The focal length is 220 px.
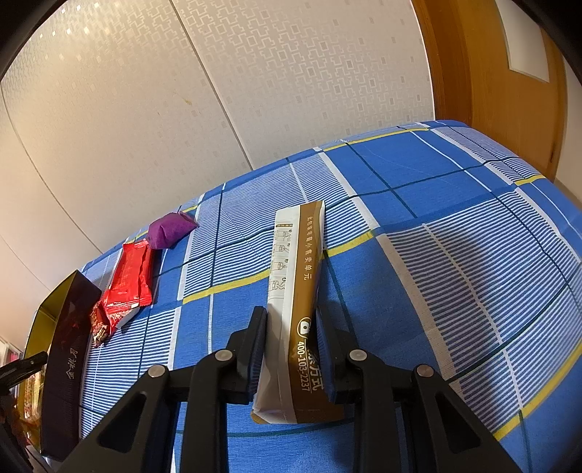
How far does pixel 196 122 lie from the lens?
0.878ft

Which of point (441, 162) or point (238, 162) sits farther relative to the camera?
point (238, 162)

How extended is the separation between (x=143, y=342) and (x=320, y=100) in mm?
379

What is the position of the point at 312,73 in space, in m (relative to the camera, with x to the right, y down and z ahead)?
(0.034, -0.260, 0.245)

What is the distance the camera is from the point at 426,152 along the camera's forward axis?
206 millimetres

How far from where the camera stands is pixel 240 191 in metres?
0.27

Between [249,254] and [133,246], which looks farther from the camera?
[133,246]

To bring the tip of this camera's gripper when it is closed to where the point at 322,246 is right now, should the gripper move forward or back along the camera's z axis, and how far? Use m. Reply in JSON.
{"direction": "forward", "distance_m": 0.025}

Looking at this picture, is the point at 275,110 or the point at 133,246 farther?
the point at 275,110

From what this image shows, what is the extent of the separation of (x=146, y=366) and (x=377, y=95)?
0.46m

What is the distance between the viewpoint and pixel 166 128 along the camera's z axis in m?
0.26

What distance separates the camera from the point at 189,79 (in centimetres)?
21.8

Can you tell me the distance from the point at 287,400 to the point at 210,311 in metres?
0.10

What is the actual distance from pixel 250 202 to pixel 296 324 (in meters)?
0.16

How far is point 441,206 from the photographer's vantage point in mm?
153

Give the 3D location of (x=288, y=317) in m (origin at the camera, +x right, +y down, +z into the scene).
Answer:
(0.000, 0.035, 0.119)

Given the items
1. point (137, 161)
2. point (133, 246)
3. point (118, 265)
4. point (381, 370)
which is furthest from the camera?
point (137, 161)

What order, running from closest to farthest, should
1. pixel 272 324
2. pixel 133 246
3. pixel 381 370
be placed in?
pixel 381 370 < pixel 272 324 < pixel 133 246

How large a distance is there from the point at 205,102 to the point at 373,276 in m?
0.31

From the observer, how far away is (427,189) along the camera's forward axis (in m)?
0.17

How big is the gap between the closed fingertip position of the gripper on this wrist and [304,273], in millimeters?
27

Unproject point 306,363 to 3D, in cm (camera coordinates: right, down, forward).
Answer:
(0.8, 5.4, 10.0)

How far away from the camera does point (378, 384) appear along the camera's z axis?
0.199 feet

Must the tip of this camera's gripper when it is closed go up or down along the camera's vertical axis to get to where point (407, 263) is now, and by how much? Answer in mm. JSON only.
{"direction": "up", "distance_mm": 29}

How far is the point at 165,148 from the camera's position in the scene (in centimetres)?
28.2

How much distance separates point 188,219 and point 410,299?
0.802 feet

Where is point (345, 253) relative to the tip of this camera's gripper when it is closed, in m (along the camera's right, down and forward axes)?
(0.039, -0.036, 0.026)
